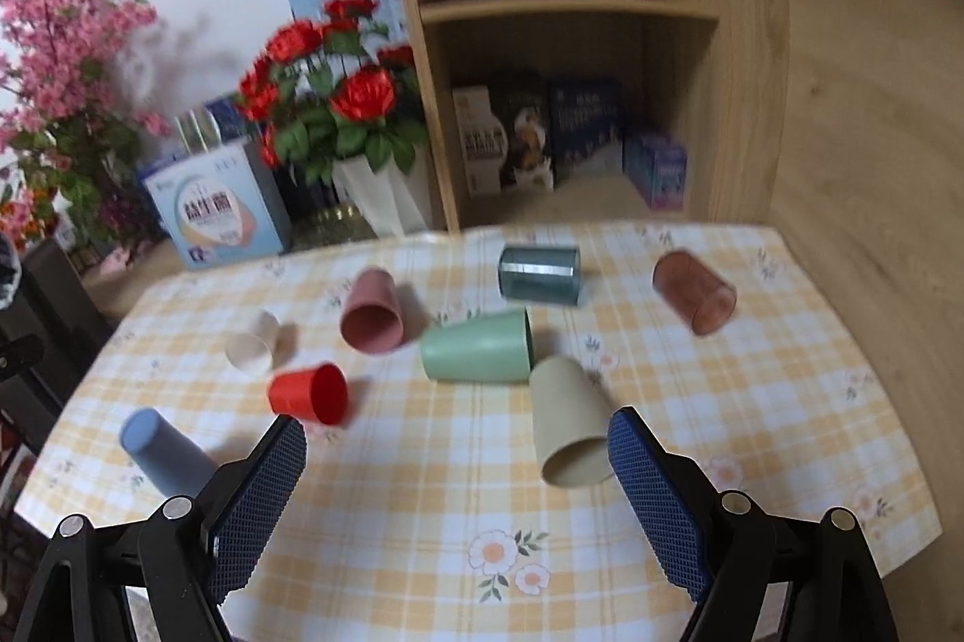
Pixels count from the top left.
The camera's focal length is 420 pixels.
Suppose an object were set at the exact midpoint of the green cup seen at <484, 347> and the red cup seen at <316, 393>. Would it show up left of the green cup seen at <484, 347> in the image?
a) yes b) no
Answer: a)
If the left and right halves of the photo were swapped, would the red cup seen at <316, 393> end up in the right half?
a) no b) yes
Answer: b)
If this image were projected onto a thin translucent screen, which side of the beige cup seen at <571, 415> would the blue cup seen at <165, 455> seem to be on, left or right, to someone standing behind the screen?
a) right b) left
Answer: a)
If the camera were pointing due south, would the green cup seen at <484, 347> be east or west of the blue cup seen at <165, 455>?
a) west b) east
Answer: a)
